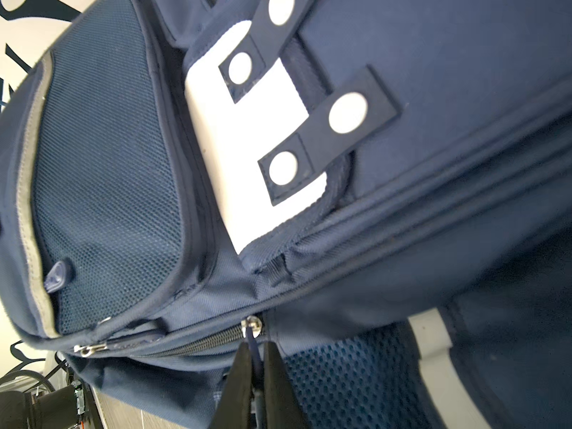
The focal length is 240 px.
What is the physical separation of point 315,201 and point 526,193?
2.33 inches

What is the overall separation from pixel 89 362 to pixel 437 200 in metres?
0.23

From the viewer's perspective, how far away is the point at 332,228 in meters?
0.09

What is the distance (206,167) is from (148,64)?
2.79 inches

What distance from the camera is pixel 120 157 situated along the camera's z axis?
0.411 ft

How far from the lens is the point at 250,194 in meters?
0.11

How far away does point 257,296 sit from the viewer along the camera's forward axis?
10.8 centimetres

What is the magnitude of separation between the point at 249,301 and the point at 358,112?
8.5 cm

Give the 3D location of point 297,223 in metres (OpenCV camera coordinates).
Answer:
(0.004, 0.004, 0.097)

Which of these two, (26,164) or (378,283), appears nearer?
(378,283)

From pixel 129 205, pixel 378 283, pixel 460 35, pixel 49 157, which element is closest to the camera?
pixel 460 35

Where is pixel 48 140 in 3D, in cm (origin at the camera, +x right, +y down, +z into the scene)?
(-16.3, -4.8, 14.9)

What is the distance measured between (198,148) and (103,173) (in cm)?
5.6

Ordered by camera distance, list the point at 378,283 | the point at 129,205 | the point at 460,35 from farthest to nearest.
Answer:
the point at 129,205
the point at 378,283
the point at 460,35

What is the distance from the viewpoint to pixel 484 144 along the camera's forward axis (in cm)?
7.0

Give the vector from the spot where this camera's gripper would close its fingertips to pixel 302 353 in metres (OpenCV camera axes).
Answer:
(0.018, 0.007, 0.015)

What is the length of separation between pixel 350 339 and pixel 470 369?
1.48 inches

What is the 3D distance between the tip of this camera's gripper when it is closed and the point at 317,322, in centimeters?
2.7

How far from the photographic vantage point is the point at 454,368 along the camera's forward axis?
81 millimetres

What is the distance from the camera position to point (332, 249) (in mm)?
96

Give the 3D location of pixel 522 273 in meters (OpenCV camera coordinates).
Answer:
(0.072, 0.017, 0.082)

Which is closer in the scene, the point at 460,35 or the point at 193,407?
the point at 460,35

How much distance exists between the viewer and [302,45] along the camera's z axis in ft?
0.34

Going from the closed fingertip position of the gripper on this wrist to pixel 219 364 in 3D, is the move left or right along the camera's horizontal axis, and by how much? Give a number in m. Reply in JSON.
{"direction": "left", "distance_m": 0.024}

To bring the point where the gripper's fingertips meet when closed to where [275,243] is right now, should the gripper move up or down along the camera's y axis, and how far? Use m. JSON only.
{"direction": "up", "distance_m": 0.039}

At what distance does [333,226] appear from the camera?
0.302ft

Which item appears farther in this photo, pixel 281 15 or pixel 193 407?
pixel 193 407
